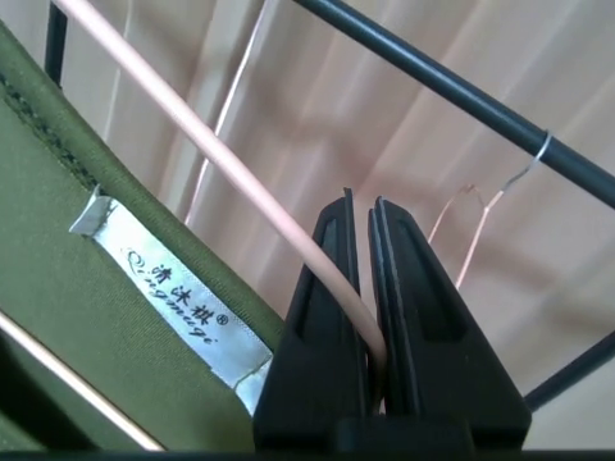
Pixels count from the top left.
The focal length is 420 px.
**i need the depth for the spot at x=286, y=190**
74.5 centimeters

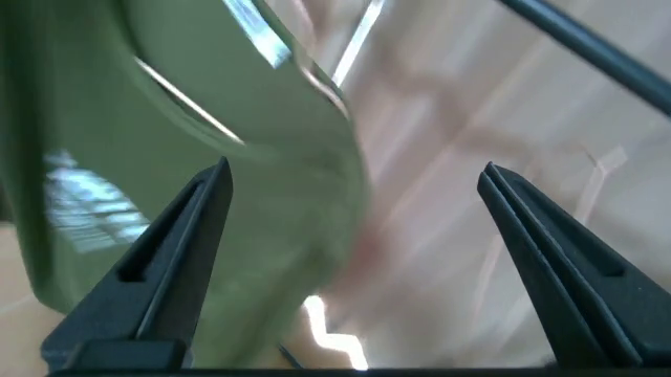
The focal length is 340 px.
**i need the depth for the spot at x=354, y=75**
68.4 centimeters

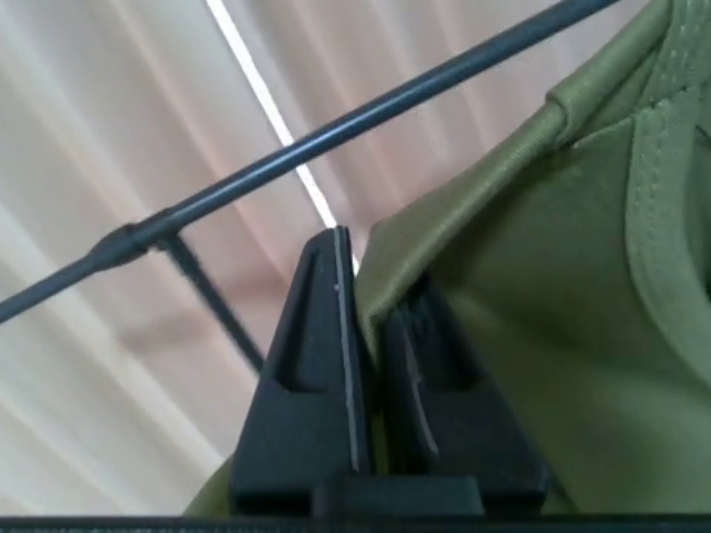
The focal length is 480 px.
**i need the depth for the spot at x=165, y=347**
80.2 centimeters

